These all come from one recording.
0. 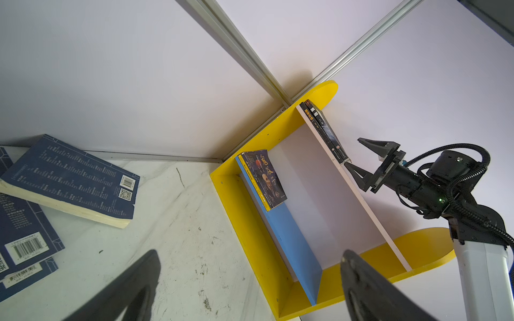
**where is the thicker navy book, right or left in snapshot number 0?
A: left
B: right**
A

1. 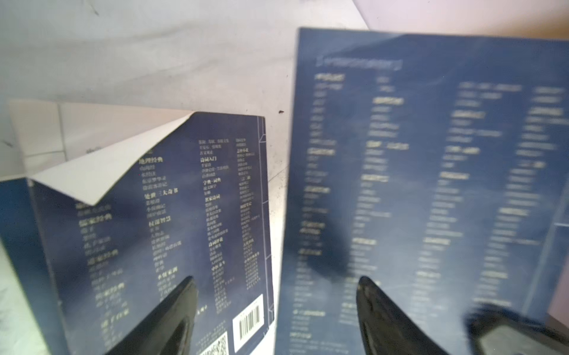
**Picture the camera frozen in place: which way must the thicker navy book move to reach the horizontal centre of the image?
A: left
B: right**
A

